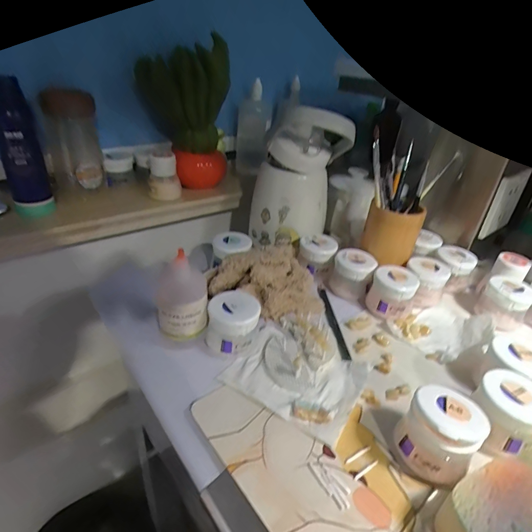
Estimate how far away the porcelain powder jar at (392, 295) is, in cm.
42.5
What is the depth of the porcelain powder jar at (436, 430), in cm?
26.7
